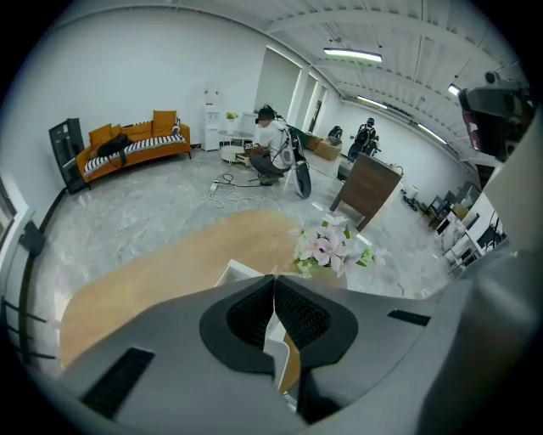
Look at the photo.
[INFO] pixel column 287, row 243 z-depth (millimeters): 460
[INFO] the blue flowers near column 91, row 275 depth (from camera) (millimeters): Not in frame.
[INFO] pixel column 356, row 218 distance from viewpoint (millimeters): 1599
